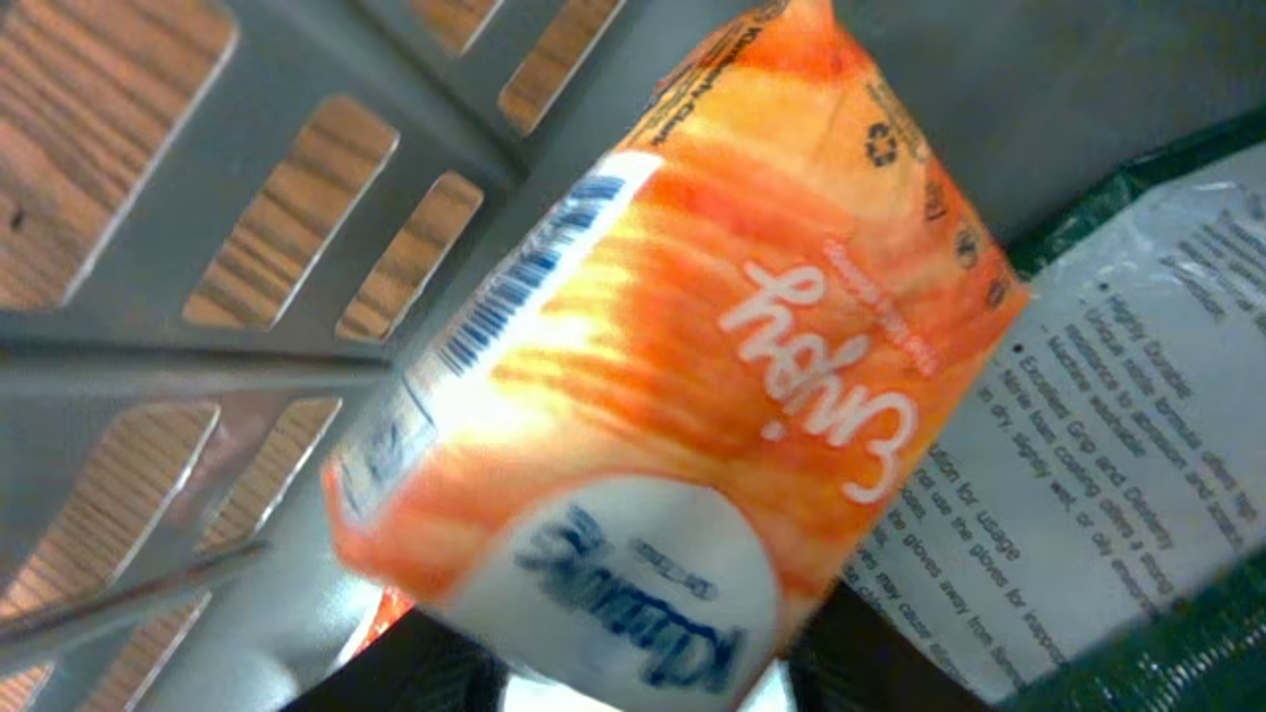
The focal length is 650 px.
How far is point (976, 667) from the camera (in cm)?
9.9
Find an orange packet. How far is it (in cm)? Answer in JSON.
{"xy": [614, 483], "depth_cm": 6.2}
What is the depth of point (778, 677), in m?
0.105
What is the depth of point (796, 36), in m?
0.062
